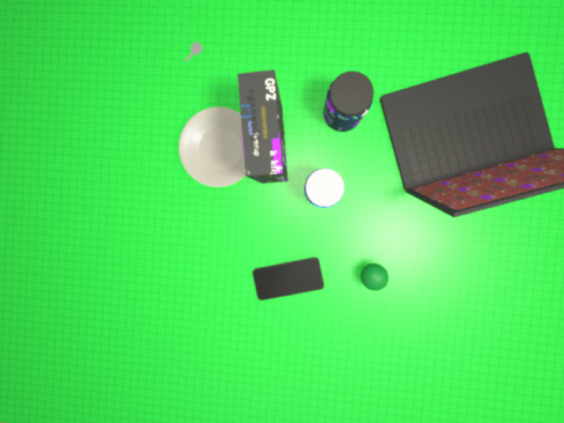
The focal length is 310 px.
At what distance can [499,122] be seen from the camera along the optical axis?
63.3cm

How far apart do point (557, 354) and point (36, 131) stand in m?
1.25

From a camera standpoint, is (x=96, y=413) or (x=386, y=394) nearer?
(x=386, y=394)

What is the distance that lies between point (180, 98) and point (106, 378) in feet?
2.19

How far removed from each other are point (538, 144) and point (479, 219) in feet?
0.61

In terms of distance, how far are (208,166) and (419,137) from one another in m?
0.45

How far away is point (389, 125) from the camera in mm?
647

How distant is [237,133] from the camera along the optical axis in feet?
2.22

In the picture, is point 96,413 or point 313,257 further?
point 96,413

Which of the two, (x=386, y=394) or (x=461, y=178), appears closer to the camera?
(x=461, y=178)

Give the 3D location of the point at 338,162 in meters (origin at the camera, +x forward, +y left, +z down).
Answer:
(0.668, -0.123, -0.106)

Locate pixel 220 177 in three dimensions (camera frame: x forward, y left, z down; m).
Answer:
(0.674, 0.134, -0.074)

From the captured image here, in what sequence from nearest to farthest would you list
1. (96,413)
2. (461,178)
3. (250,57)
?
1. (461,178)
2. (250,57)
3. (96,413)

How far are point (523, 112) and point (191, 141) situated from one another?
0.69 metres

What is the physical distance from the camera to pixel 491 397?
2.173 feet

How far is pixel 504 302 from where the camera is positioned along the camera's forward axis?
0.66 m

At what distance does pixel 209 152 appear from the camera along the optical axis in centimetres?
68.2

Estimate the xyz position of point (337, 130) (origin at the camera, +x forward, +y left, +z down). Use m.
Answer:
(0.654, -0.118, -0.171)

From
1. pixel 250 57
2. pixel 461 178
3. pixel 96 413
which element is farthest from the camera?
pixel 96 413

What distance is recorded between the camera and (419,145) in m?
0.64

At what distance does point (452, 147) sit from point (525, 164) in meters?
0.13

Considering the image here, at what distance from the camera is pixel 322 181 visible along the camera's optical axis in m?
0.57

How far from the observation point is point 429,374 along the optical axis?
66.9cm
